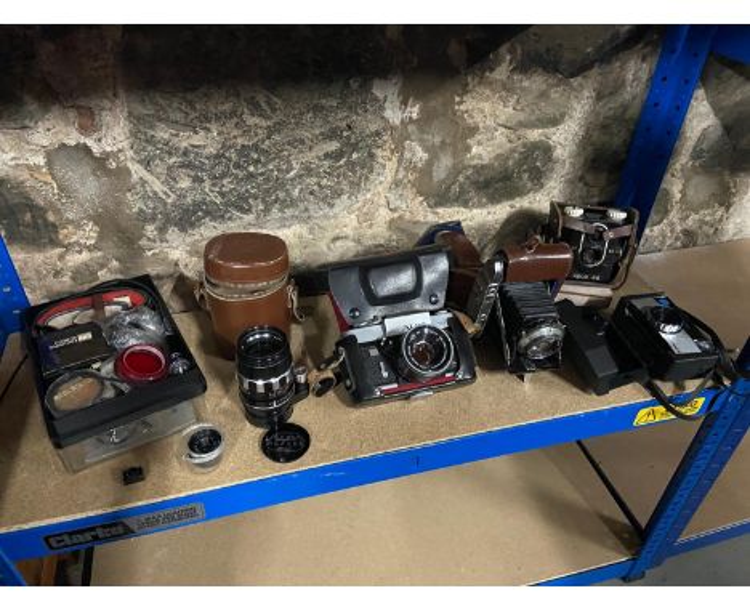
Q1. How far does the camera sit from the black plastic equipment case located at (125, 402)? (in millimetres)
A1. roughly 858 millimeters

Q2. Could you tell me the width of the round brown leather case located at (245, 285)? (in millimetres)
A2. roughly 98 millimeters

Q3. The telephoto lens located at (268, 377): how wide? (in millimetres)
A3. roughly 72 millimeters

Q4. Any idea how wide the black plastic equipment case located at (125, 402) is? (in millimetres)
A4. roughly 156 millimeters

